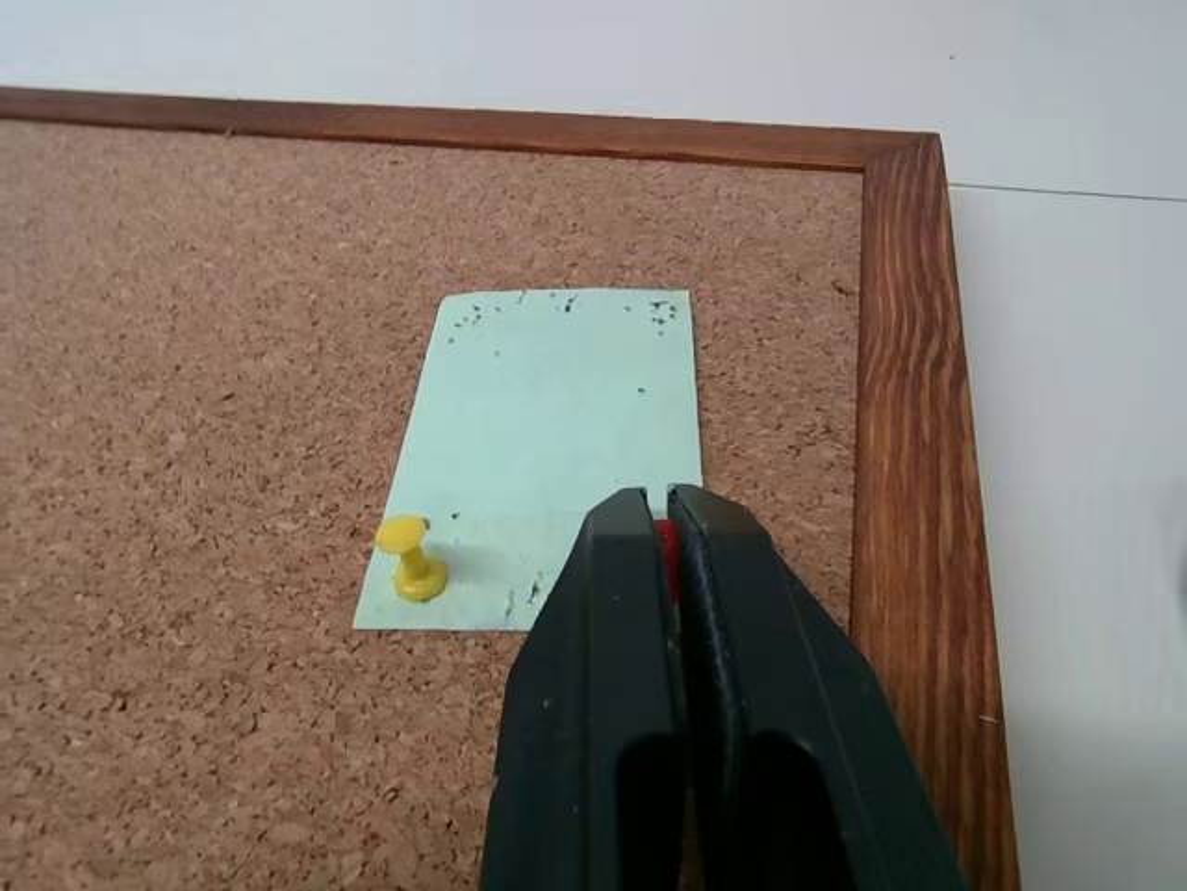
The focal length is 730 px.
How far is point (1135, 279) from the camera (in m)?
0.167
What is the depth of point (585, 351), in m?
0.139
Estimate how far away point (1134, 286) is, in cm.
16.5
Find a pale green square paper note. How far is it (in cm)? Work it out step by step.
Location: (553, 394)
Edges: (399, 459), (700, 459)
Size in the image = 700 − 399 = 301 px
Physical size ≈ 5.1 cm
Depth = focal length × physical size / size in the image = 730 × 5.1 / 301 = 12.4 cm
